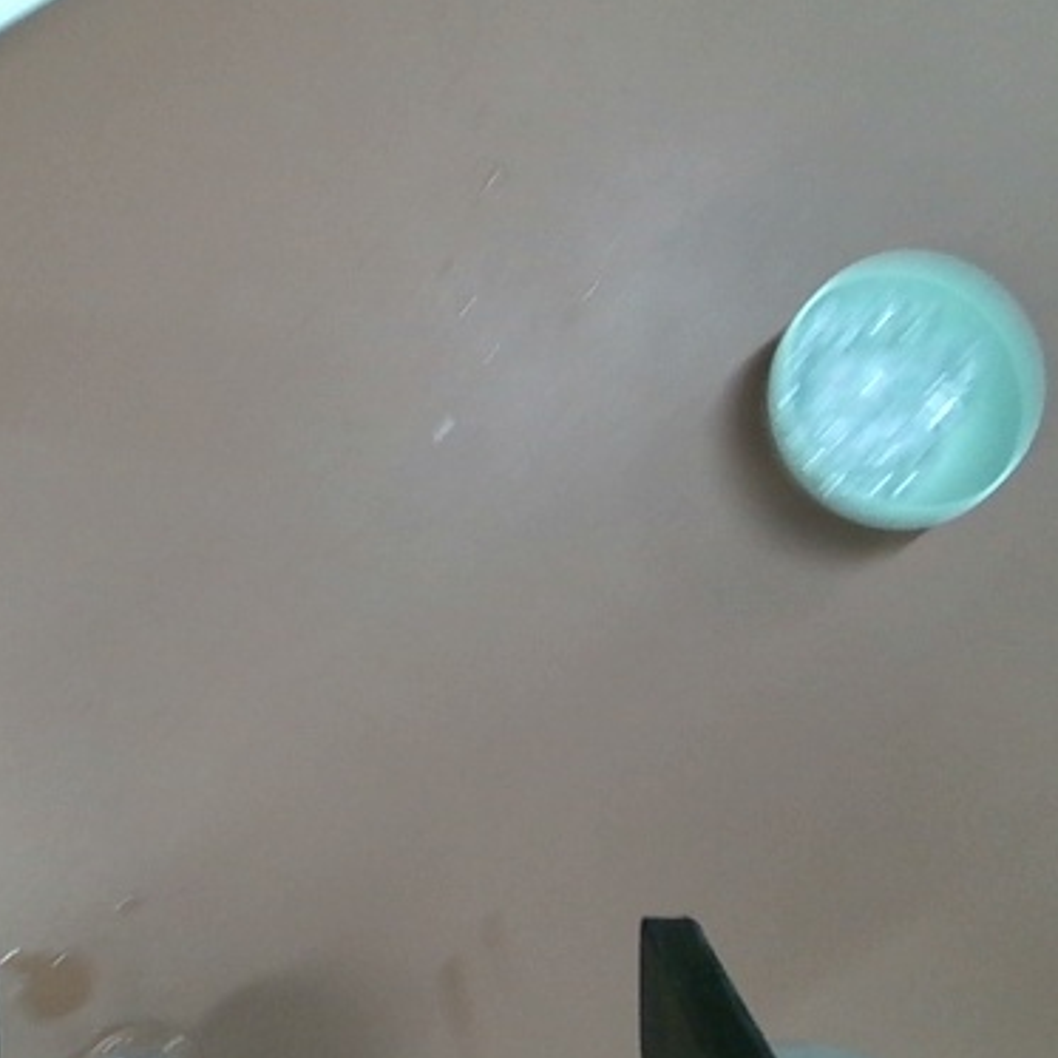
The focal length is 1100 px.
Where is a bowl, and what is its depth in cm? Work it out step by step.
Position in the image: (906, 390)
Endpoints: (806, 307), (1006, 474)
Size in the image = sqrt((1006 - 806)**2 + (474 - 307)**2) = 261 px
Real size ~ 13.3 cm
Distance from the camera = focal length * real size / size in the image = 1100 * 13.3 / 261 = 56.1 cm
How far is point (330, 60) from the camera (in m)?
0.610
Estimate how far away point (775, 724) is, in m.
0.590
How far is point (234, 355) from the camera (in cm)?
59.9
